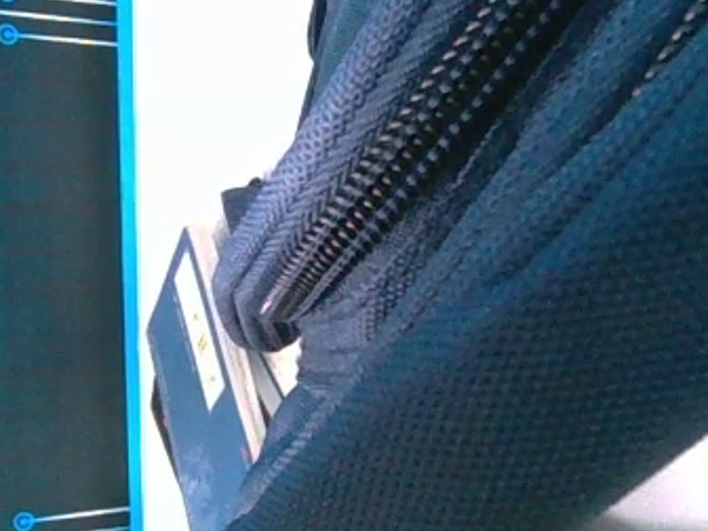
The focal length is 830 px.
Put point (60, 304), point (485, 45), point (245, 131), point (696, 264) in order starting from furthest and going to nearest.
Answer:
point (60, 304) → point (245, 131) → point (485, 45) → point (696, 264)

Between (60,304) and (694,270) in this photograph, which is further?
(60,304)

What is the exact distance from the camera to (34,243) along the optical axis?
713 mm

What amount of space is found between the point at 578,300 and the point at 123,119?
74.2 centimetres

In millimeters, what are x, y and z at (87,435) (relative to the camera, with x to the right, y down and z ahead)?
(-246, 156, 732)

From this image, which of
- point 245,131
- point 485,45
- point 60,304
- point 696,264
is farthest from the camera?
point 60,304

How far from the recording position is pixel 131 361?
0.75 meters

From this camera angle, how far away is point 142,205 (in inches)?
26.00

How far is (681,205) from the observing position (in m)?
0.06

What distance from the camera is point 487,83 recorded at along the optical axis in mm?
88

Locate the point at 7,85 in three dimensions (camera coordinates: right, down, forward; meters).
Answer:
(-0.303, -0.158, 0.703)

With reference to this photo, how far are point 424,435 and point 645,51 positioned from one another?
35 mm

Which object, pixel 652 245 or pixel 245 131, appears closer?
pixel 652 245

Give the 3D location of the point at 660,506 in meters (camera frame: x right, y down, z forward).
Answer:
(0.086, 0.068, 0.237)

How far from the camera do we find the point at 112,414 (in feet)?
2.44

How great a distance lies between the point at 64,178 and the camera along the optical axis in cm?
72.7

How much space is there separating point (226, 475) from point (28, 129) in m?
0.42

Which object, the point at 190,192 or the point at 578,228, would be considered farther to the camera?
the point at 190,192

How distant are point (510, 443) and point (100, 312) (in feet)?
2.37

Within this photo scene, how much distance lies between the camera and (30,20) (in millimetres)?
713

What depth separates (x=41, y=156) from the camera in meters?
0.72
